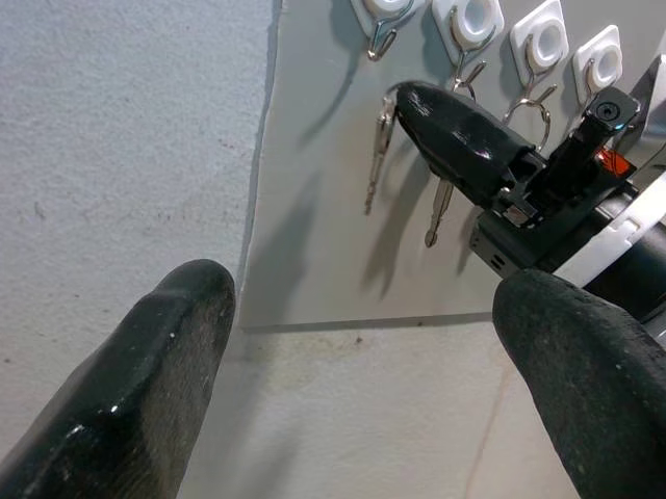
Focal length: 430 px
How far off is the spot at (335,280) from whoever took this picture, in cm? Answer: 27.4 cm.
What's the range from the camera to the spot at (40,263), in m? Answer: 0.202 m.
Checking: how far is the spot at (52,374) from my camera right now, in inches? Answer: 8.9 in.
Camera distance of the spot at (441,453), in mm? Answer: 402 mm.
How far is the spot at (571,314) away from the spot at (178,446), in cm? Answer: 7.2 cm.
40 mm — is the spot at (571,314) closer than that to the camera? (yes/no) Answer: No.
